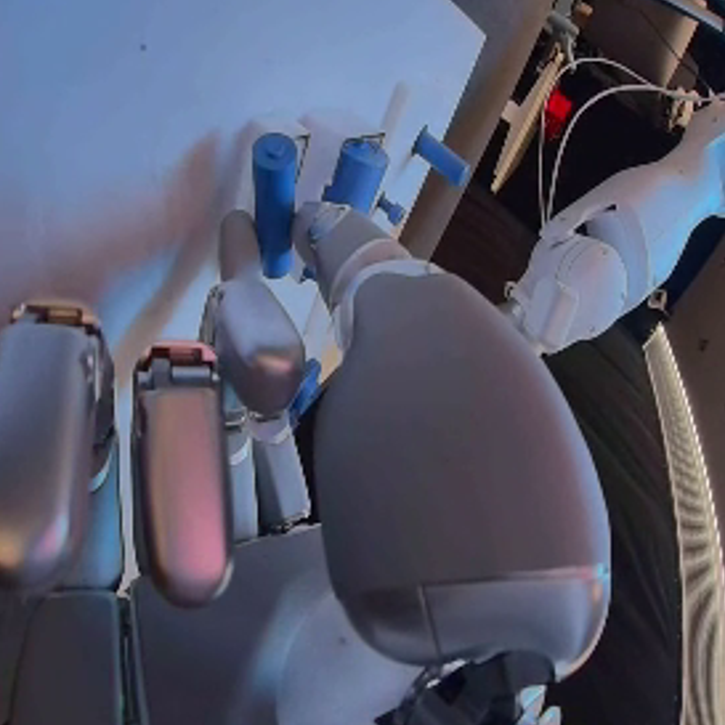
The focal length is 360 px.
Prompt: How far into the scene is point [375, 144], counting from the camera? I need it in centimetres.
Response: 15.4 cm, roughly.

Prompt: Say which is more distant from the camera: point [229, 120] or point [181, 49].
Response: Point [229, 120] sits farther back.

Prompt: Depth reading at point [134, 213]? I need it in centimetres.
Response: Close to 8.7 cm.

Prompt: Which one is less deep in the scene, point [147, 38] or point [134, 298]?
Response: The nearer one is point [147, 38].

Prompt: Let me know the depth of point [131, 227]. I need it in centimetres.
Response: That's 8.9 cm.

